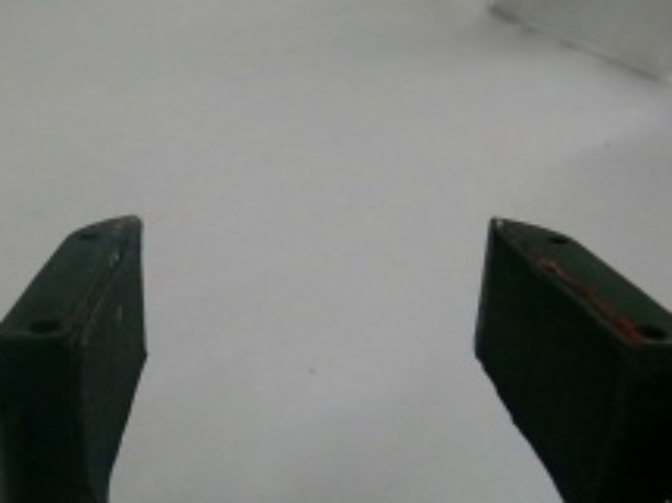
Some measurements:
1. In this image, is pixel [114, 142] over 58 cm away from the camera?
no
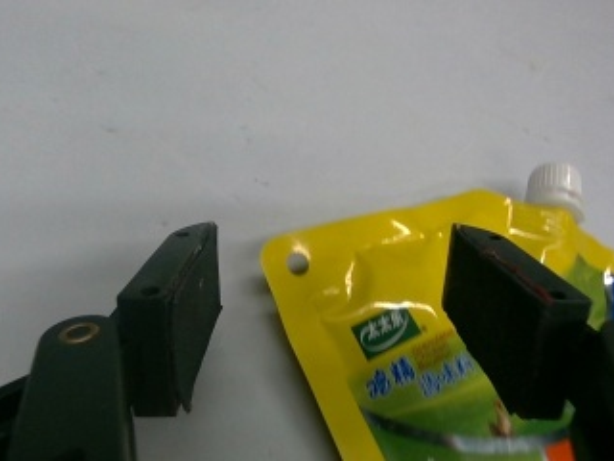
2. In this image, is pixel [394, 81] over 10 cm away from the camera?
yes
